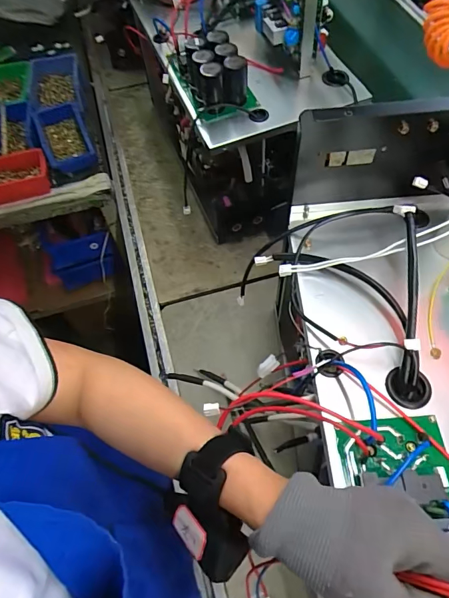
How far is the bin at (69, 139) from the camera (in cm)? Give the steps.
Endpoints: (51, 107), (78, 173)
Real size ≈ 16.2 cm
Apparent size = √((78 - 51)² + (173 - 107)²) = 71 px
Focal length ≈ 390 px
Distance from the camera = focal length × real size / apparent size = 390 × 16.2 / 71 = 89.0 cm
